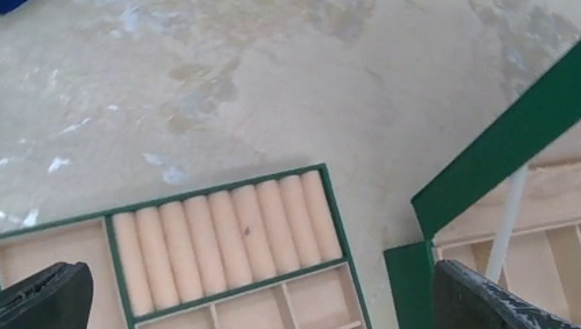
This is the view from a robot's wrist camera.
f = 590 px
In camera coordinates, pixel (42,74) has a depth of 0.376 metres.
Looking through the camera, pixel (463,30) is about 0.502 metres away.
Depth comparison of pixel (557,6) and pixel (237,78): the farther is pixel (557,6).
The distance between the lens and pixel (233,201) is 0.383 metres.
